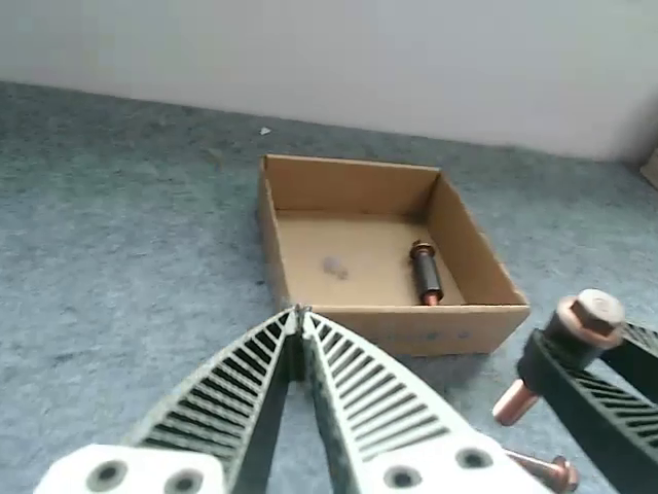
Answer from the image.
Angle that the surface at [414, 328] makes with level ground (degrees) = 88
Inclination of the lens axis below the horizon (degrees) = 42
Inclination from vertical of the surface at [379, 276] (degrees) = 89
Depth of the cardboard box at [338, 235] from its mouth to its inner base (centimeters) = 5.1
